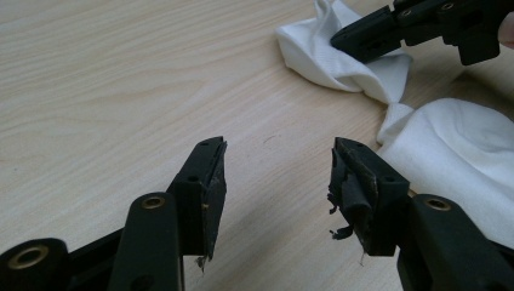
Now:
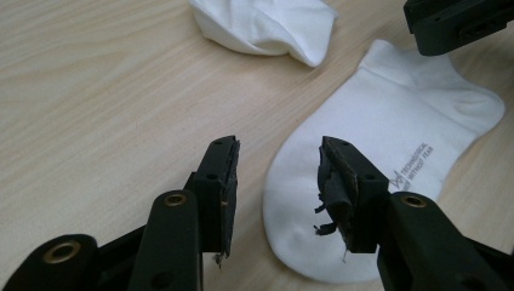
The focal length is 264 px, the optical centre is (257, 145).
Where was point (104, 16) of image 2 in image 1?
[184, 44]
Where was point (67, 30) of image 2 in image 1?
[150, 56]
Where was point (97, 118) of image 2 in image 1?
[178, 143]
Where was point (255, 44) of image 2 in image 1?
[334, 80]
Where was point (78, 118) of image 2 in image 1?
[159, 142]
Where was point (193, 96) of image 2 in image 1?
[270, 128]
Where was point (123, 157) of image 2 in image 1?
hidden
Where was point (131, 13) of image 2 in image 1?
[208, 43]
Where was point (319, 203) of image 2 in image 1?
hidden
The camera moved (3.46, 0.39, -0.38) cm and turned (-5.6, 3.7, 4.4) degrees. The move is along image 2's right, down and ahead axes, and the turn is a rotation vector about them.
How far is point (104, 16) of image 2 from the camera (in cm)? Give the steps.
In image 1: (184, 44)
Lens distortion: small
With the camera's turn undone = (184, 44) rotated by (5.6, -3.7, -4.4) degrees = (153, 18)
Disparity in x = 153 - 104 = 49 px
Pixels from centre = 153 - 257 = -104 px
Depth = (focal length * move right - pixels from centre * move ahead) / disparity = (264 * 3.46 - (-104) * (-0.38)) / 49 = (913.44 - 39.52) / 49 = 873.92 / 49 = 17.8 cm
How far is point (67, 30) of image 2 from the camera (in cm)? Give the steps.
In image 1: (150, 56)
Lens distortion: small
With the camera's turn undone = (150, 56) rotated by (5.6, -3.7, -4.4) degrees = (117, 33)
Disparity in x = 117 - 67 = 50 px
Pixels from centre = 117 - 257 = -140 px
Depth = (focal length * move right - pixels from centre * move ahead) / disparity = (264 * 3.46 - (-140) * (-0.38)) / 50 = (913.44 - 53.2) / 50 = 860.24 / 50 = 17.2 cm
